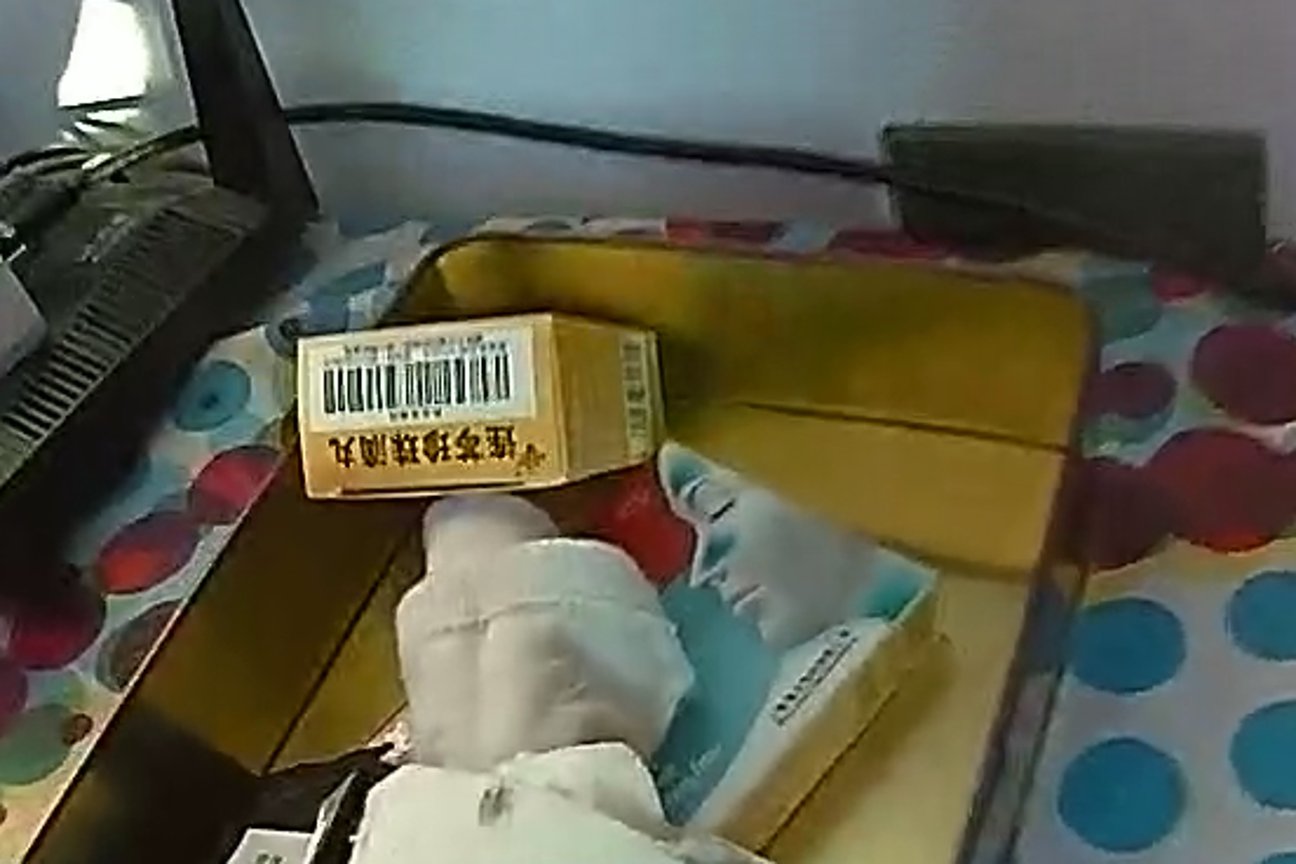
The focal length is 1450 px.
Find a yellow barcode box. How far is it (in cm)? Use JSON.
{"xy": [473, 407], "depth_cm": 25.1}
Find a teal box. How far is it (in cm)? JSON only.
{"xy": [825, 630], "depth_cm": 26.1}
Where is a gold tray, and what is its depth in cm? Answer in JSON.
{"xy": [1024, 407], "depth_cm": 29.1}
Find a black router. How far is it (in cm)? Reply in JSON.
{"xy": [15, 336], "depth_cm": 36.8}
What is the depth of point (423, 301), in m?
0.318
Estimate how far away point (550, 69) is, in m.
0.386
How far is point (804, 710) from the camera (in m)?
0.252
